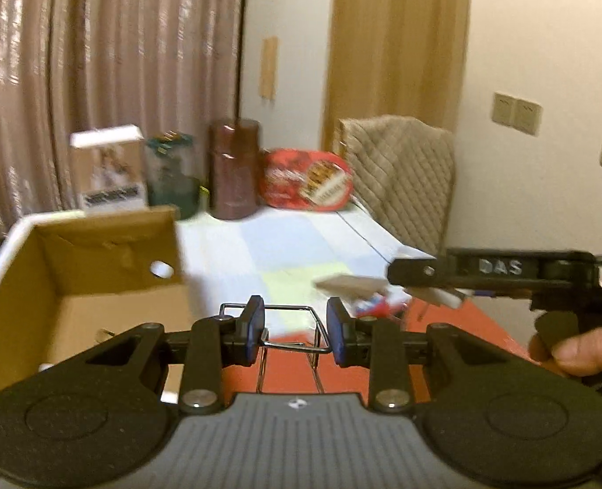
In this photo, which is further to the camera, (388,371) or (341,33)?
(341,33)

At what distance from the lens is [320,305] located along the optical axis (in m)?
0.474

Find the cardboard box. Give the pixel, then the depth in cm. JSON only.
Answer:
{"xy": [84, 296], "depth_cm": 41.8}

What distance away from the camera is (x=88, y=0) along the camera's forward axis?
811 mm

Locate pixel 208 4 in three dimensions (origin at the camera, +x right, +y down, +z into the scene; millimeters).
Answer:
(-383, -978, 1054)

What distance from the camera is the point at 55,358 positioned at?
316 millimetres

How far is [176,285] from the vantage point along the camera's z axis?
47.1cm

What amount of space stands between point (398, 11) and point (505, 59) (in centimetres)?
35.7

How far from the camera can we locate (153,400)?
0.058 m

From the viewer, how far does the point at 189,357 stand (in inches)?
3.06

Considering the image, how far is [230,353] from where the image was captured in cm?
9.9

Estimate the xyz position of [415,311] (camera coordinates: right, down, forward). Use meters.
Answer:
(0.172, 0.103, 0.471)

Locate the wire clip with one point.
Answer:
(292, 347)

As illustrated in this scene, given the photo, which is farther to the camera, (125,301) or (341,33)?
(341,33)

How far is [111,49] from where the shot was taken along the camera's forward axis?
3.260 ft

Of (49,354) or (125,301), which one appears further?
(125,301)

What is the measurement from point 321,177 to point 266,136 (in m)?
0.516

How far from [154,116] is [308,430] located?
1453 mm

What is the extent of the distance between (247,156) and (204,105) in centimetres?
87.9
